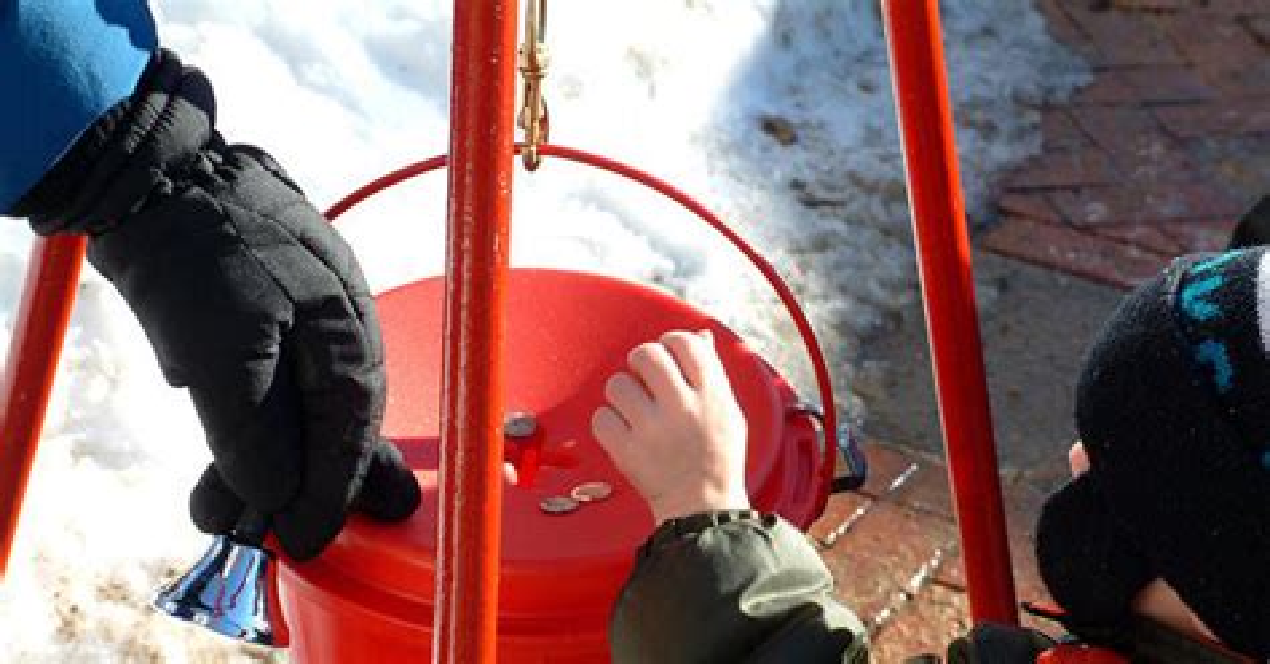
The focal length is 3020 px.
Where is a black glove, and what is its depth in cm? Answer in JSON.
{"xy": [239, 311], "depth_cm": 142.4}
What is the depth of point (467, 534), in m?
1.31
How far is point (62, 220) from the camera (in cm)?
143.8
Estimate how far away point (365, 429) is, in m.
1.48
